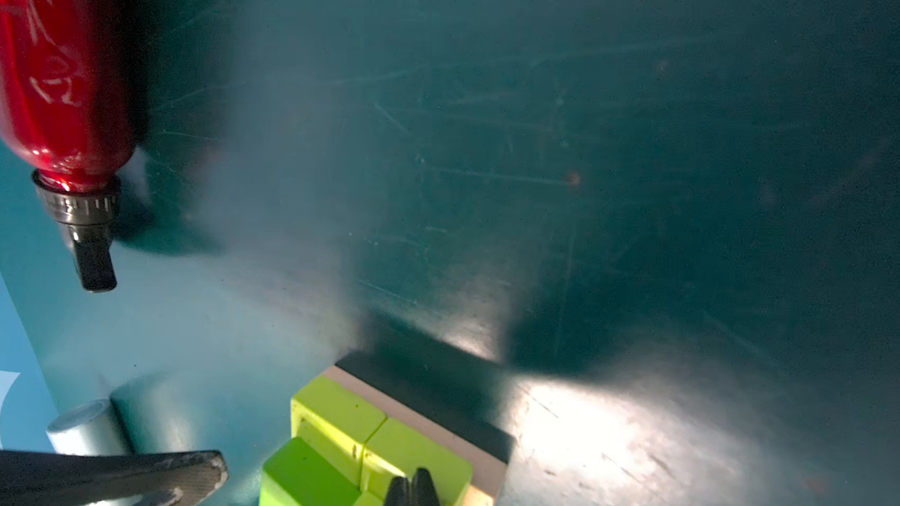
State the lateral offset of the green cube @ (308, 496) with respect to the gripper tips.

1.0 in to the left, roughly.

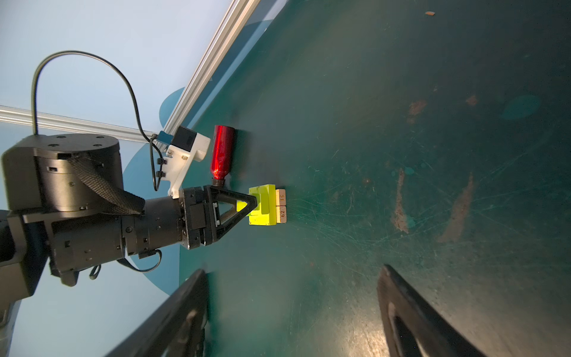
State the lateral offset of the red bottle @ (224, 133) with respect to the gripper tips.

5.4 in to the left, roughly.

